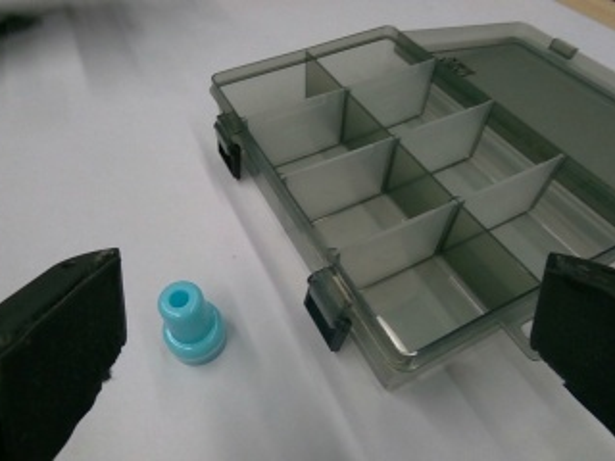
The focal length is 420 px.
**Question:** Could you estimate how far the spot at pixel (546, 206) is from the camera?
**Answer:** Around 22.5 cm.

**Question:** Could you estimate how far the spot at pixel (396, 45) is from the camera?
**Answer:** Around 28.0 cm.

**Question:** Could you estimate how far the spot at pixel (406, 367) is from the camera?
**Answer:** Around 14.5 cm.

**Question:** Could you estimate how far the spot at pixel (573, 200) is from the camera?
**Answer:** Around 20.9 cm.

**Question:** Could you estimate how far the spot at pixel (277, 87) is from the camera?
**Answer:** Around 27.1 cm.

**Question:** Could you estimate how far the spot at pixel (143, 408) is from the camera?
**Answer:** Around 17.0 cm.

